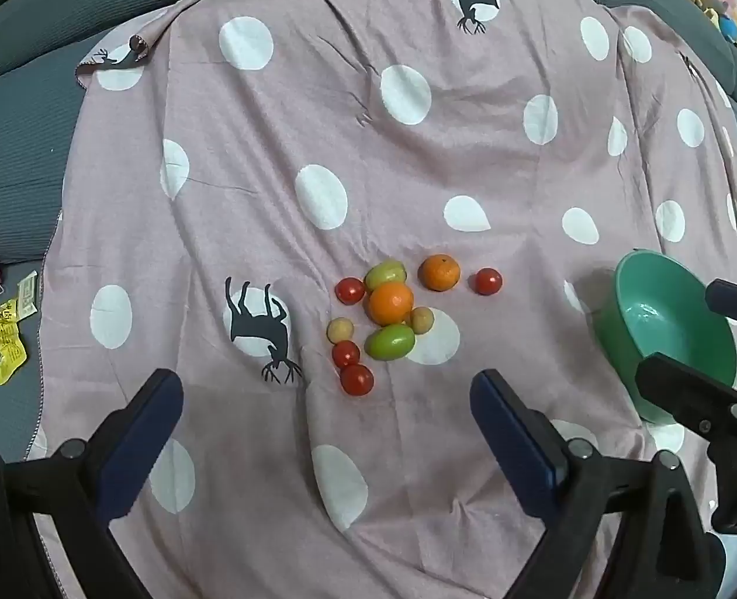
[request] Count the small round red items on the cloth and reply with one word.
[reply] Four
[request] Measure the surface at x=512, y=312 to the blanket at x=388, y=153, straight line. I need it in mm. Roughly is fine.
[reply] About 233 millimeters.
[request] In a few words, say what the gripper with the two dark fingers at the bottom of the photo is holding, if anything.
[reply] Nothing; it's empty.
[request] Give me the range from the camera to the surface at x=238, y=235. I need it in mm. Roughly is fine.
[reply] About 343 millimeters.
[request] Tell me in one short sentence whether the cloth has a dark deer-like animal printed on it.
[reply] Yes, a dark deer-like animal with antlers is printed on the cloth.
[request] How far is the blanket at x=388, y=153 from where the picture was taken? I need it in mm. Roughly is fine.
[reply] About 404 millimeters.
